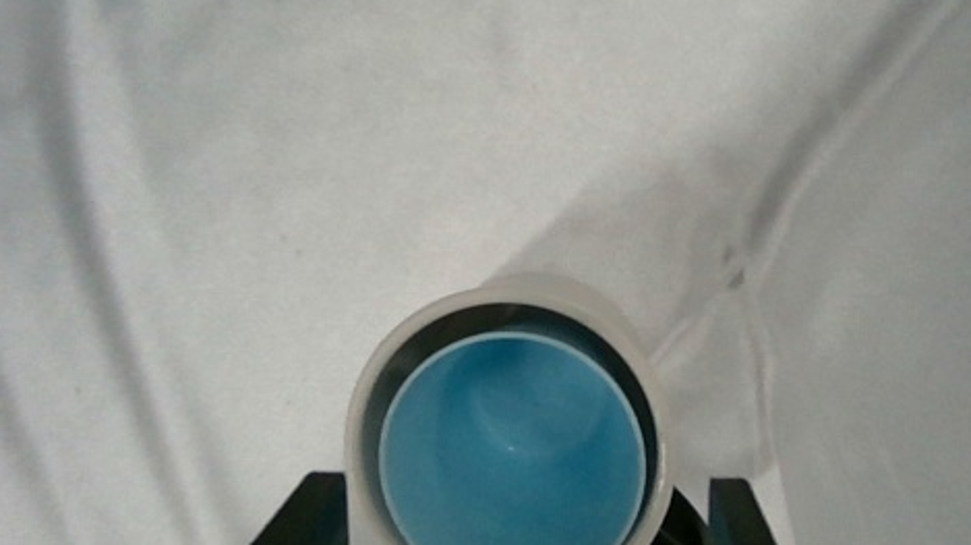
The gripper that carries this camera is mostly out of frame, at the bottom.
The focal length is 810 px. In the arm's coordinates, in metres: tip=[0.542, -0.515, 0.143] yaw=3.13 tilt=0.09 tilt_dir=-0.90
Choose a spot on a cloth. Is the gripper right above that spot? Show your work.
Cloth: pixel (804, 36)
Spot straight below the gripper: (569, 396)
Error right in the image ≈ 0.090 m
Error up in the image ≈ 0.129 m
Image right, in the arm's axes = (cos(yaw), sin(yaw)) = (cos(3.13), sin(3.13)) = (-1.000, 0.012)
Image up, in the arm's axes = (-sin(yaw), cos(yaw)) = (-0.012, -1.000)
Move = error right · image right + error up · image up = 0.090 · (-1.000, 0.012) + 0.129 · (-0.012, -1.000) = (-0.092, -0.128) m
Goal = tip + move = (0.542, -0.515) + (-0.092, -0.128) = (0.450, -0.643) m
Length of the move = √((-0.092)² + (-0.128)²) = 0.158 m
Lined up (within 0.02 m)? 0.158 ≥ 0.02, so no
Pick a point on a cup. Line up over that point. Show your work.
Cup: pixel (510, 465)
Spot straight below the gripper: (569, 396)
Error right in the image ≈ -0.019 m
Error up in the image ≈ -0.020 m
Image right, in the arm's axes = (cos(yaw), sin(yaw)) = (cos(3.13), sin(3.13)) = (-1.000, 0.012)
Image up, in the arm's axes = (-sin(yaw), cos(yaw)) = (-0.012, -1.000)
Move = error right · image right + error up · image up = -0.019 · (-1.000, 0.012) + (-0.020) · (-0.012, -1.000) = (0.019, 0.020) m
Goal = tip + move = (0.542, -0.515) + (0.019, 0.020) = (0.561, -0.495) m
Length of the move = √(0.019² + 0.020²) = 0.028 m
Lined up before moving (within 0.02 m)? 0.028 ≥ 0.02, so no
